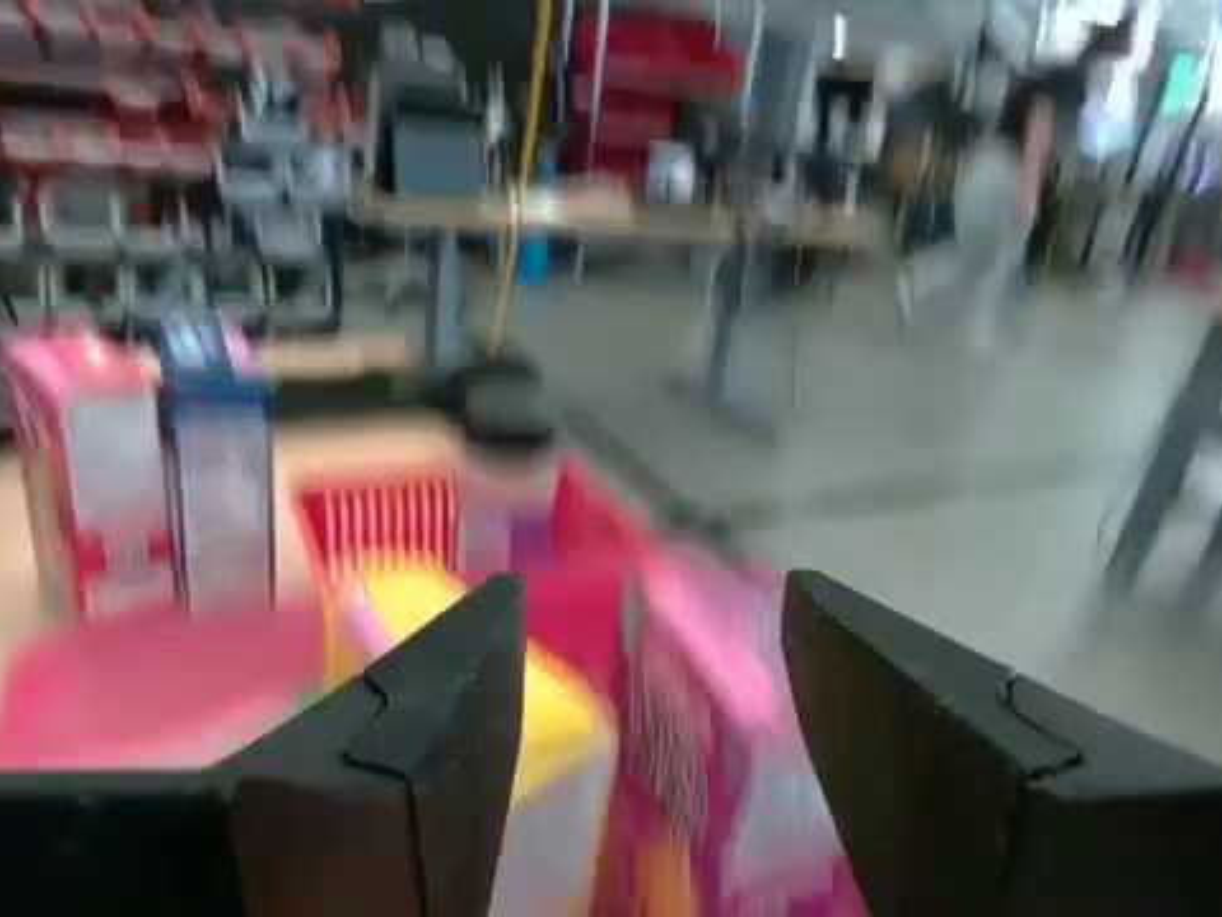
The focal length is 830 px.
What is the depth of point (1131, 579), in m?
2.325
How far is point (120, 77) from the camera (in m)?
1.851
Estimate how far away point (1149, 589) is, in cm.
227.5
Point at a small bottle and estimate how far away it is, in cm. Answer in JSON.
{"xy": [507, 475], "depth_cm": 36.8}
